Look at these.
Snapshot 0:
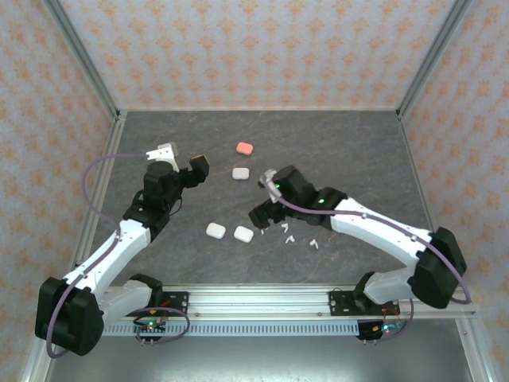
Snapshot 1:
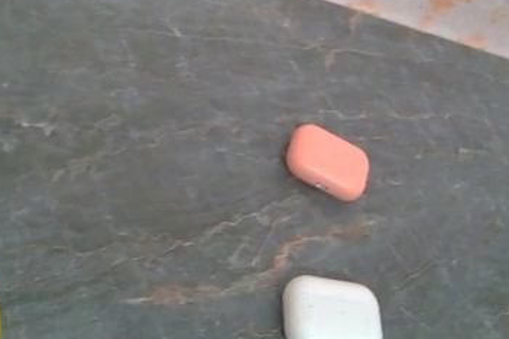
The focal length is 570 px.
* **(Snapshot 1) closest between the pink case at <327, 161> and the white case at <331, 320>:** The white case.
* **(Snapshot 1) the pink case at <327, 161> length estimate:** 6.0 cm.
